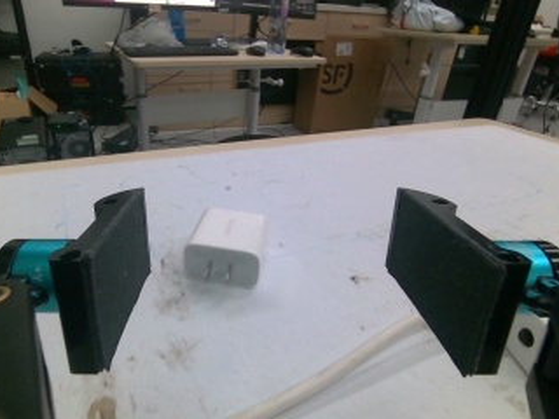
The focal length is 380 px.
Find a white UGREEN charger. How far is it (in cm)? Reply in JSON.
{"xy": [224, 248], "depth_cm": 22.4}
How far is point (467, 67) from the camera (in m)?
2.755
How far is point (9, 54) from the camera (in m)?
2.489
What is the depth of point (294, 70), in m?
2.577
